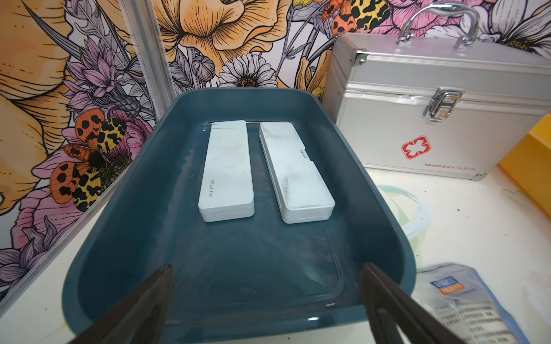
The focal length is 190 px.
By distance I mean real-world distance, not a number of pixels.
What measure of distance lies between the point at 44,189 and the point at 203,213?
21.1 centimetres

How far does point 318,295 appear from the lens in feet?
0.598

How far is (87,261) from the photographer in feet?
0.446

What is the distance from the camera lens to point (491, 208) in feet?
0.897

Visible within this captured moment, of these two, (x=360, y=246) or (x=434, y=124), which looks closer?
(x=360, y=246)

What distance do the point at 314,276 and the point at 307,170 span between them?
0.410ft

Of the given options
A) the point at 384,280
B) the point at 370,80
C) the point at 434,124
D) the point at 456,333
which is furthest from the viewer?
the point at 434,124

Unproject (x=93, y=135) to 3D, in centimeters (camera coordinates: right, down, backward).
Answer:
(-27.4, -4.5, -30.0)

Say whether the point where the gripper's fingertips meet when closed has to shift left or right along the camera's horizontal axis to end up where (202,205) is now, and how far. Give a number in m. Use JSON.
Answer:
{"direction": "left", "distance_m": 0.075}

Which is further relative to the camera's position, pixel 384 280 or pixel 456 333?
pixel 456 333

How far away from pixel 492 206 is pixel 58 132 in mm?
601

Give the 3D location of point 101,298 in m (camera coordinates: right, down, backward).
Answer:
(-0.124, 0.091, -0.142)

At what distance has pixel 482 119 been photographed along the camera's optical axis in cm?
25.2

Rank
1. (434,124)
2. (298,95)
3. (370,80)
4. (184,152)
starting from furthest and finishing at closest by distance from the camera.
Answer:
1. (298,95)
2. (184,152)
3. (434,124)
4. (370,80)

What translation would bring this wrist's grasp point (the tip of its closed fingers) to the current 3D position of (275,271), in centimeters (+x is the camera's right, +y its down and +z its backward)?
(0.6, 5.0, -10.1)

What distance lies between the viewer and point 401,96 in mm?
248

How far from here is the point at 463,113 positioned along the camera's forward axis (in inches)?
9.87

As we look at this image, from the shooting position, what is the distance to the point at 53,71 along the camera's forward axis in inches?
9.50

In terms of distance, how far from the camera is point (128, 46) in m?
0.351

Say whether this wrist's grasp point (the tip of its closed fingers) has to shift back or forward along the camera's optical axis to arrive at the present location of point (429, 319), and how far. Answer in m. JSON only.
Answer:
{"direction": "back", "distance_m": 0.033}

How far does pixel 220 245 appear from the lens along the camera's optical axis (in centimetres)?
21.5

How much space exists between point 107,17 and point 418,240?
539mm

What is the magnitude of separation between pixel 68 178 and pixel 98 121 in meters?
0.091

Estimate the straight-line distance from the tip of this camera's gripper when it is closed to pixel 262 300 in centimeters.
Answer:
10.5

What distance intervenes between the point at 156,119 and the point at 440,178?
1.856 feet

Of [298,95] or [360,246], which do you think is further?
[298,95]

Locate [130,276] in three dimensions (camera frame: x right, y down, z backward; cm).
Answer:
(-12.8, 9.5, -17.8)
